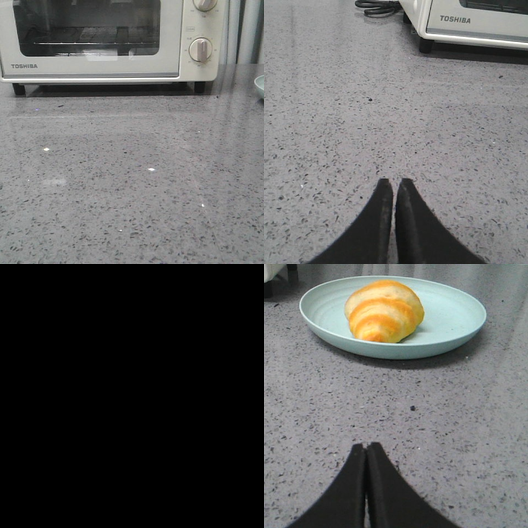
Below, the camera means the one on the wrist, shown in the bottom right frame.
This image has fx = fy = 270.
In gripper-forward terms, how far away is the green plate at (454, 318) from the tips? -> About 23.8 cm.
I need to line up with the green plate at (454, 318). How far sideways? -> Just about 10.7 cm to the right.
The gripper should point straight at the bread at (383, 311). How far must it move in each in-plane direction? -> Move 1.6 cm to the right and 5.1 cm up.
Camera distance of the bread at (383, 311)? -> 25.6 cm.
